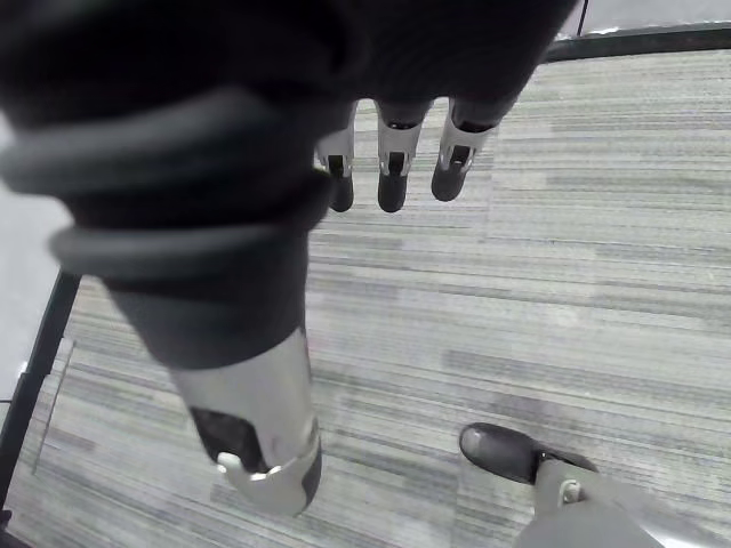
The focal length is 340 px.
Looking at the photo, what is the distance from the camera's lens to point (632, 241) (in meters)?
0.558

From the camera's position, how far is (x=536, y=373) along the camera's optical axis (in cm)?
55.5

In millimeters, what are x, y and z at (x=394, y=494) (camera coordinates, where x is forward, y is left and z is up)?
(568, -63, -349)

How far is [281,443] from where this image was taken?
2.86 inches

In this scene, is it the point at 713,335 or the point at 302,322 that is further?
the point at 713,335

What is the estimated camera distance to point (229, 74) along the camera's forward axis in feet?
0.124

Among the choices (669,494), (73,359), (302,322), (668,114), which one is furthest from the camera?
(73,359)

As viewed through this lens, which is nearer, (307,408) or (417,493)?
(307,408)

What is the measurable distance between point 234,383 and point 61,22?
0.178ft

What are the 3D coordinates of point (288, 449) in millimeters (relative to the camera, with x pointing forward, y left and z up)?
(75, 15, -36)

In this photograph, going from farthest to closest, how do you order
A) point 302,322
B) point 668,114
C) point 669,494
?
point 668,114 > point 669,494 > point 302,322

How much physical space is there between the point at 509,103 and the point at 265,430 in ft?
0.313

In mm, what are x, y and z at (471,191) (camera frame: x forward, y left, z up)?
(666, -221, 180)

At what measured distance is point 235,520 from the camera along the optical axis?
0.617 m

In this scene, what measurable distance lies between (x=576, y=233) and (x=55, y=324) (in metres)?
1.161

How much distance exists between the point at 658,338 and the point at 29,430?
131.3cm

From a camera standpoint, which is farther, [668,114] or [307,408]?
[668,114]

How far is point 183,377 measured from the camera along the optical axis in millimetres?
62

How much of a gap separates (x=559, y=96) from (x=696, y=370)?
52.3 cm

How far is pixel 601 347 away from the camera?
53.5 cm

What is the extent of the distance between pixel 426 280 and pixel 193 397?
2.015ft

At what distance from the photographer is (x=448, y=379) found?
599 millimetres

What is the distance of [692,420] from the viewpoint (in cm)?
47.4
